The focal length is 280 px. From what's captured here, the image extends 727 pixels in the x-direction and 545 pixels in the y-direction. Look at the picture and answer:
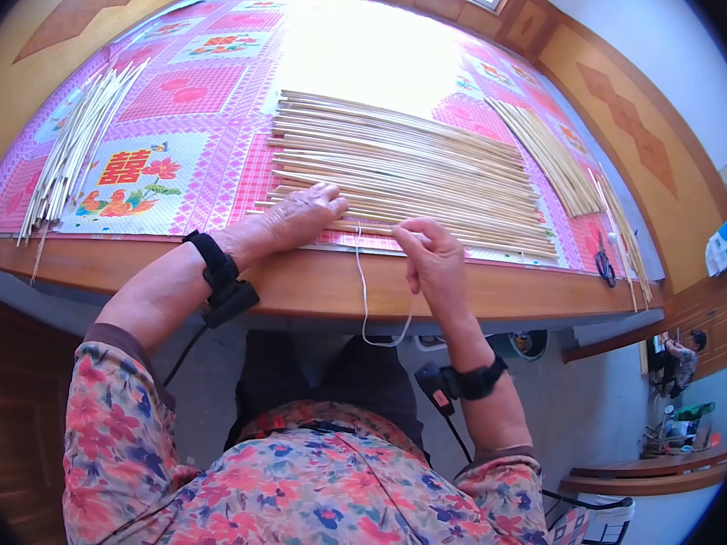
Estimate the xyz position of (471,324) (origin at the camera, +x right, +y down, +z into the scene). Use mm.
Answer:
(118, 56, 285)

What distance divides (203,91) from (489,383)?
30.54 inches

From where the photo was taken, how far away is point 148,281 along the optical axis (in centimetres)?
20.0

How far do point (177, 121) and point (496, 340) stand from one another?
4.294 ft

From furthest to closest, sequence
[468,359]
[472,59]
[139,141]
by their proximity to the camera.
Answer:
[472,59], [139,141], [468,359]

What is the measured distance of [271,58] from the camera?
1.876ft

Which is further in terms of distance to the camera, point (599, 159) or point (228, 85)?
point (599, 159)

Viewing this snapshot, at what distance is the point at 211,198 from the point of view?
1.237 feet

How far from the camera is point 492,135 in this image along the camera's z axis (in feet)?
2.128

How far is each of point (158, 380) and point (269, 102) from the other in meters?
0.553

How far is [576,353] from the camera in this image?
1248 millimetres

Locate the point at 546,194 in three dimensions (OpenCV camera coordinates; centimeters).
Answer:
(49.5, -20.6, 61.3)

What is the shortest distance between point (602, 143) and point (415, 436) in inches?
70.57

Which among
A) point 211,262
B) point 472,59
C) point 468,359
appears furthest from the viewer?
point 472,59

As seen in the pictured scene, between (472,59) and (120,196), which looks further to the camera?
(472,59)

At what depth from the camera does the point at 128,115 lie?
0.398m

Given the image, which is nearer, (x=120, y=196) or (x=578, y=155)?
(x=120, y=196)

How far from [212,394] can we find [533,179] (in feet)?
4.116

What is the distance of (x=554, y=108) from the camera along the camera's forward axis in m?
1.088

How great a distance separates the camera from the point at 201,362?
0.856m

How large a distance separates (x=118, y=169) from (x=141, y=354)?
42.4cm

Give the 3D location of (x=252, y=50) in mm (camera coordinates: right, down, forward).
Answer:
(-317, -651, 578)

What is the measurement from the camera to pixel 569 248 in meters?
0.548
